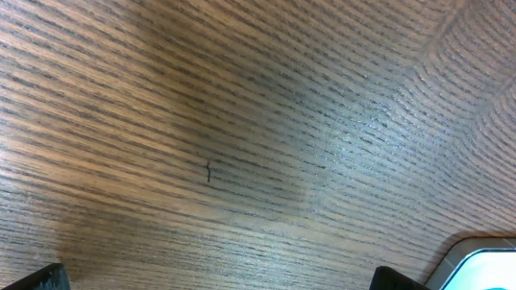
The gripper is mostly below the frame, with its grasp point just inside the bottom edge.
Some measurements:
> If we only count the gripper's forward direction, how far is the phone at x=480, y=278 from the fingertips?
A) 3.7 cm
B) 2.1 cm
A
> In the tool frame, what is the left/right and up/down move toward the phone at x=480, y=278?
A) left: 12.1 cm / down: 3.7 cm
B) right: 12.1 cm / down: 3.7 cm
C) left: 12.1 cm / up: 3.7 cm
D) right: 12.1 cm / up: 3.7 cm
B
